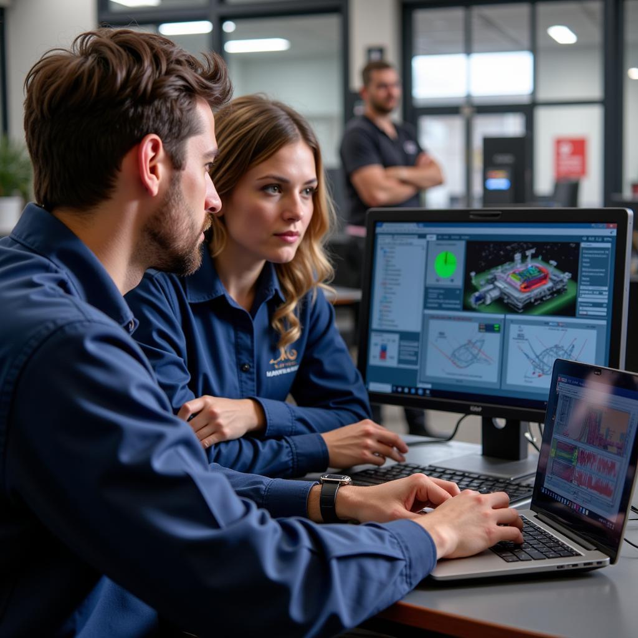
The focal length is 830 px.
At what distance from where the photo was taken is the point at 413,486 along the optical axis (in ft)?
3.70

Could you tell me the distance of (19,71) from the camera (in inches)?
317

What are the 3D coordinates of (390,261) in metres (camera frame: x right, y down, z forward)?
(0.14, -0.11, 1.59)

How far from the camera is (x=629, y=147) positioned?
7277mm

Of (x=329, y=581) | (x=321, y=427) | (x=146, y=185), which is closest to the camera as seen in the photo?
(x=329, y=581)

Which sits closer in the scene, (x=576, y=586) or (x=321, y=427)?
(x=576, y=586)

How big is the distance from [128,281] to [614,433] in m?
0.64

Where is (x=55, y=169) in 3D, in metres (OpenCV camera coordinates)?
(-0.32, -0.18, 1.00)

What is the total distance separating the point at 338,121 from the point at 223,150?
6.57 metres

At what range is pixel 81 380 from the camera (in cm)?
78

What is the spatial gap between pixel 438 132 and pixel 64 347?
24.0 ft

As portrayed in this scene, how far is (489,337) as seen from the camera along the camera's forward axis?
1.47 meters

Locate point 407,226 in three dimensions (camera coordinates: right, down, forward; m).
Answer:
(0.17, -0.17, 1.57)

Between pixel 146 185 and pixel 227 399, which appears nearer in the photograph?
pixel 146 185

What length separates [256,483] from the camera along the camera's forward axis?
120cm

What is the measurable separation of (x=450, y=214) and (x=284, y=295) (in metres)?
0.40

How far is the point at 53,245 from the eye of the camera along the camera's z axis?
95 centimetres

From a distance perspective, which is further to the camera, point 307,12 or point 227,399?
point 307,12

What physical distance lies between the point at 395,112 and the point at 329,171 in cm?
104

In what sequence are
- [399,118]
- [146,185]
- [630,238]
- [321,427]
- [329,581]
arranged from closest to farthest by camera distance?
1. [329,581]
2. [146,185]
3. [630,238]
4. [321,427]
5. [399,118]

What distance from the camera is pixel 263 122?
167 centimetres

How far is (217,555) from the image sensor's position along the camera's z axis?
797 millimetres

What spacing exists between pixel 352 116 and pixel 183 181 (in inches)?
264
